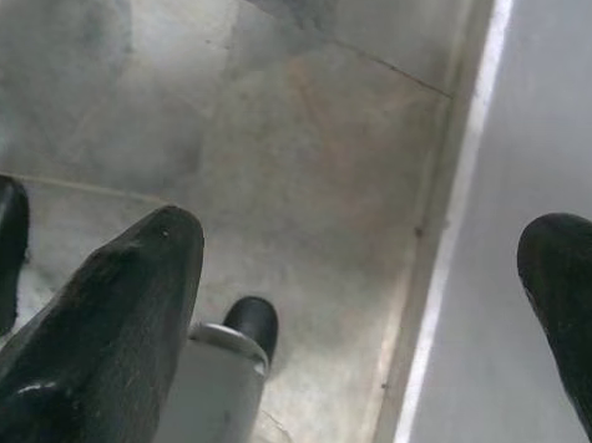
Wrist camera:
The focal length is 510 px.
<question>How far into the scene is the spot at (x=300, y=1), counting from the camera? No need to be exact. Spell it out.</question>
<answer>six hundred twenty-seven millimetres</answer>
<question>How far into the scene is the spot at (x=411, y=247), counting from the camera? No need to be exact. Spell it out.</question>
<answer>six hundred thirty-nine millimetres</answer>
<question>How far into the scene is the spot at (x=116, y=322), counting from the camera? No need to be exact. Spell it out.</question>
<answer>sixty-six millimetres</answer>
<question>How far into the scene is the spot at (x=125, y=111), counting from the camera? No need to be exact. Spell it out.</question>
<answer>six hundred twenty-four millimetres</answer>
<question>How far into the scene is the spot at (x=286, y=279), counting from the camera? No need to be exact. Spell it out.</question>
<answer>six hundred thirty-six millimetres</answer>
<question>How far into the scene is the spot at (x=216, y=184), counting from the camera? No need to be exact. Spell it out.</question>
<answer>six hundred thirty millimetres</answer>
